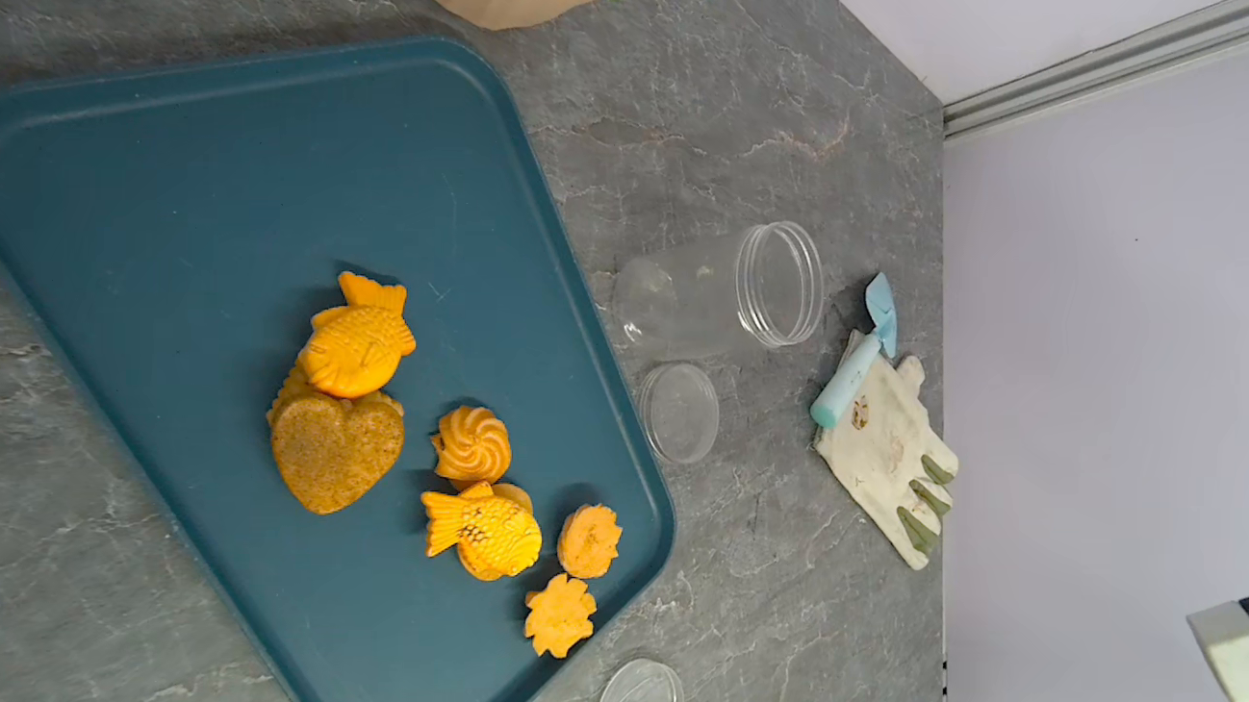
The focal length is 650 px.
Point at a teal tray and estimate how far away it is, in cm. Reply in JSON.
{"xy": [175, 200], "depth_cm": 25.0}
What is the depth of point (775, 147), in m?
0.53
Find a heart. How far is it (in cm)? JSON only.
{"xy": [336, 440], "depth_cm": 26.8}
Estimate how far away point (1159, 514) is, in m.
0.69
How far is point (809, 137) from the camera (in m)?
0.57
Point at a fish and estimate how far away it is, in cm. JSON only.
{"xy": [361, 339], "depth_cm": 27.7}
